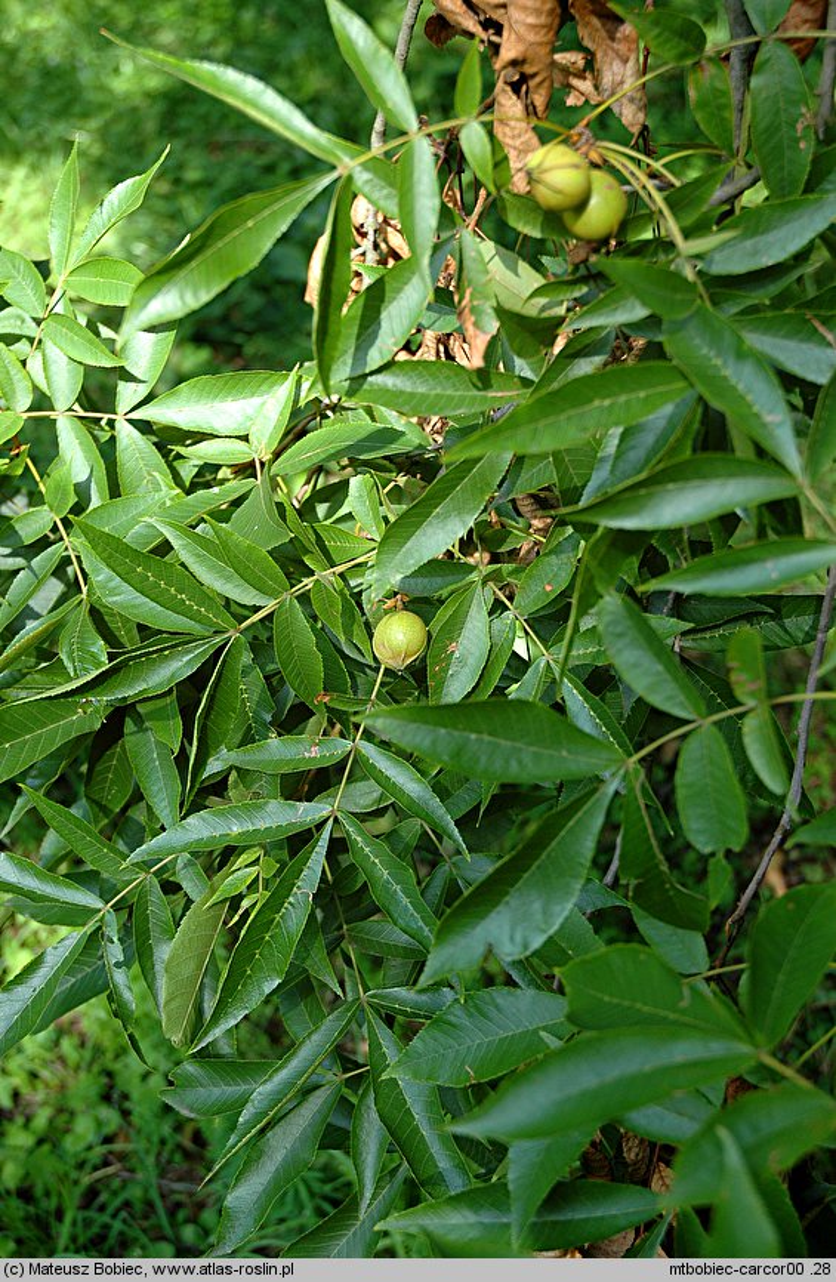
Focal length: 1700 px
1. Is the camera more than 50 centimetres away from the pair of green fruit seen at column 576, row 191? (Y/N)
Y
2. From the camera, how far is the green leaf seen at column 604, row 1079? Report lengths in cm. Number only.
65.5
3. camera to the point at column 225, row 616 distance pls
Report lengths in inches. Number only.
35.8
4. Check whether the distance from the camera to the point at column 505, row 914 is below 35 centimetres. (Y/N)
N
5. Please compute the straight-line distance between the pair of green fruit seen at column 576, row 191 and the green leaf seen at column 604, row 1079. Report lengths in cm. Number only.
37.6
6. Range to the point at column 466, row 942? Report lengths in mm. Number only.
709
